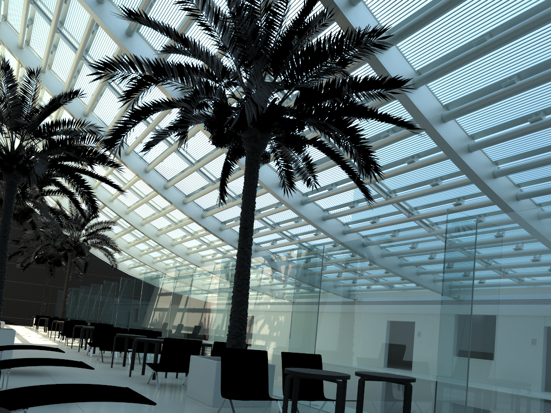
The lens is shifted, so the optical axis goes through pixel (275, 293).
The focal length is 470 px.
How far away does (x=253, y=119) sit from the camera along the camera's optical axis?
277 inches

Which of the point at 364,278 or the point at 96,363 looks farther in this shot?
the point at 96,363

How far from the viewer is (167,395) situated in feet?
24.1

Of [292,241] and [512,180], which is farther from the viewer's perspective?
[292,241]

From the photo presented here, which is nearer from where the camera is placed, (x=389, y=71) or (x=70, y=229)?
(x=389, y=71)

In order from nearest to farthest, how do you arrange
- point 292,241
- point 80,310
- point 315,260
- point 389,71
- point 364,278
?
1. point 364,278
2. point 315,260
3. point 389,71
4. point 292,241
5. point 80,310

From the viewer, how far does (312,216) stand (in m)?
15.2

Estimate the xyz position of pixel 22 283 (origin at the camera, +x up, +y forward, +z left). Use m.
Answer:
(0.74, 32.74, 17.63)

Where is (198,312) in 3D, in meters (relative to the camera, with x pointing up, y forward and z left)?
(-0.47, 11.94, 1.97)

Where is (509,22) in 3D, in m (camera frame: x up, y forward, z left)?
(4.38, 7.58, -3.78)

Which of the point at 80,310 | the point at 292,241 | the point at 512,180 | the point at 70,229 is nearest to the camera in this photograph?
the point at 512,180

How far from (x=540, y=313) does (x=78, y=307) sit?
23.5 meters

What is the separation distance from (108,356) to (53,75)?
419 inches

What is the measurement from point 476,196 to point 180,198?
1171 cm

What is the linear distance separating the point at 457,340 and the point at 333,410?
254 cm

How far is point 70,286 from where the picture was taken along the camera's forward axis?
3437 cm

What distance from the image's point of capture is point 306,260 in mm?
7573

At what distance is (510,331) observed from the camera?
4.86m

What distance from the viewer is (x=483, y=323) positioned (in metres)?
5.13

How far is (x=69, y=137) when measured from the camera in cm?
1093

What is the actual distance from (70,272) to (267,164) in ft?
45.9

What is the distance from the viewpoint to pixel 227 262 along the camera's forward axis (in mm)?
9981

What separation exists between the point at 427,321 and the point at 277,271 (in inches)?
146
